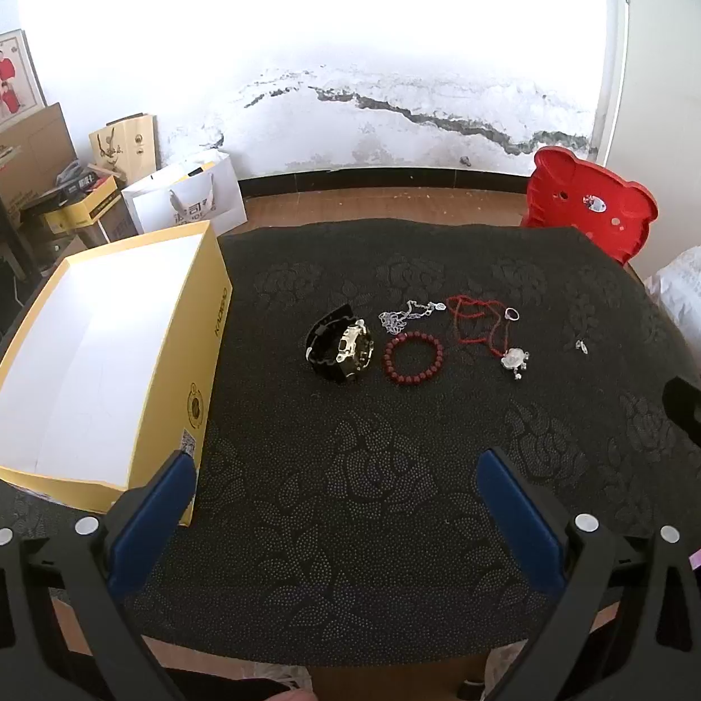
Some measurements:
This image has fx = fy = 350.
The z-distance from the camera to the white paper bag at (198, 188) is 45 in.
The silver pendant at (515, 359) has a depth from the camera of 13 in.
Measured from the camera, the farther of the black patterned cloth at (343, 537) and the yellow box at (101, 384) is the yellow box.
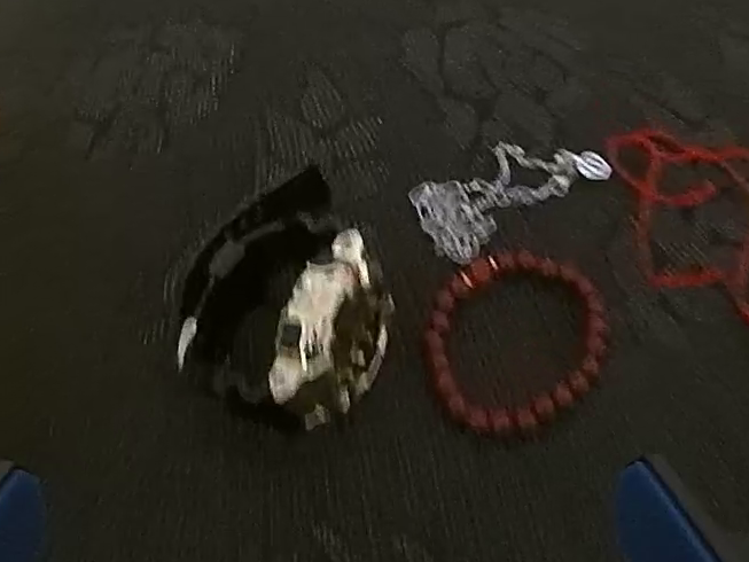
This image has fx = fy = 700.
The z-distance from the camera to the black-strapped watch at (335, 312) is 8 in.
